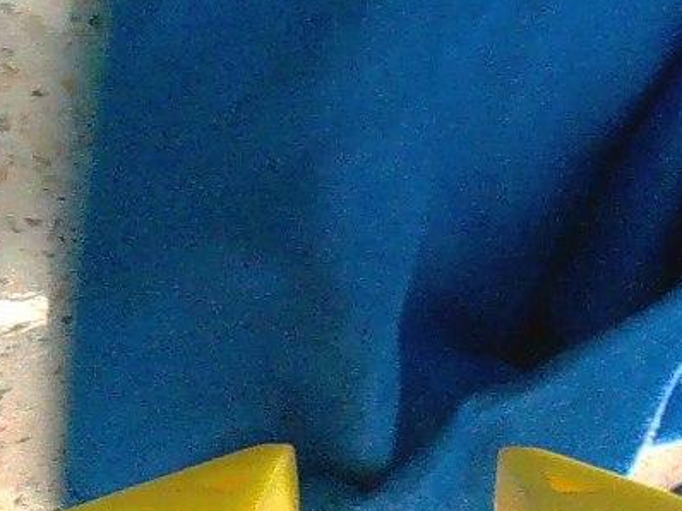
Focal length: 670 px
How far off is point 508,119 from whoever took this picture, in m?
0.152 m
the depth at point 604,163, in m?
0.177 m
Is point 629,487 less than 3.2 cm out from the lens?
no
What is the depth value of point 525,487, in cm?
7.6 cm
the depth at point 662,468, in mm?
362 mm
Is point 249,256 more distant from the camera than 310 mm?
no
